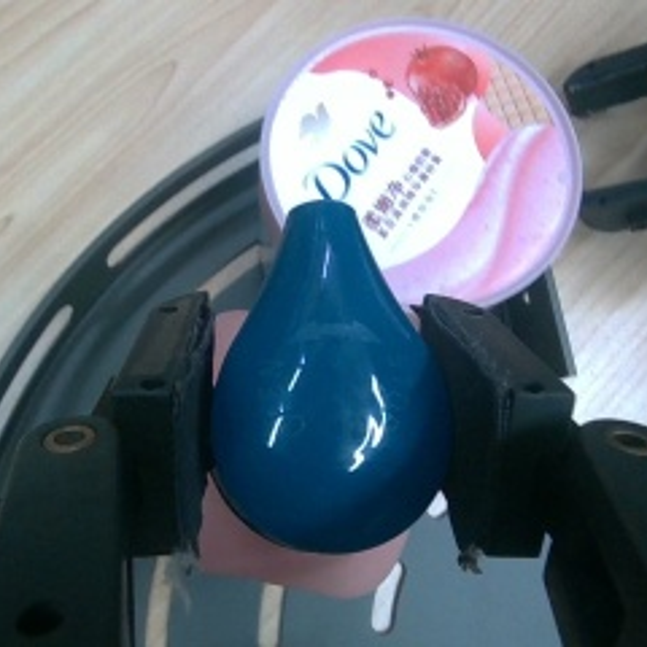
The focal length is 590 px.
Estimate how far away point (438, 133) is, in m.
0.175
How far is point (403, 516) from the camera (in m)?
0.088
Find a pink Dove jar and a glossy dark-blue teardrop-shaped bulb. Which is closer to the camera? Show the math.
Pink Dove jar: pixel (419, 130), depth ≈ 17.5 cm
Glossy dark-blue teardrop-shaped bulb: pixel (330, 440), depth ≈ 8.6 cm
Depths: 8.6 < 17.5
Closer: glossy dark-blue teardrop-shaped bulb
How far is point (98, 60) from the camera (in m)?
0.258
